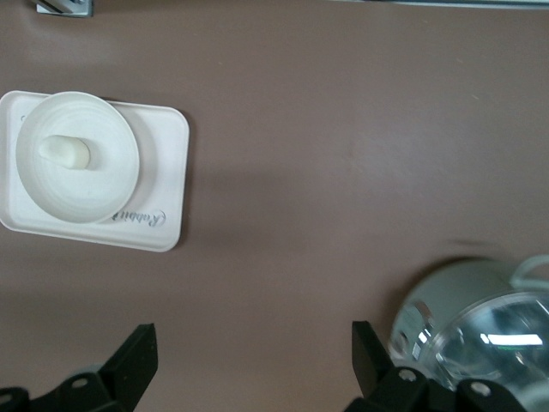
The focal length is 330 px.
Tell me the width of the plate @ (88,195) in the real world. Tell me briefly. -> The plate @ (88,195) measures 0.184 m across.
Can you tell how far the plate @ (88,195) is from the camera? Tell me briefly. -> Relative to the camera, the plate @ (88,195) sits at a depth of 0.524 m.
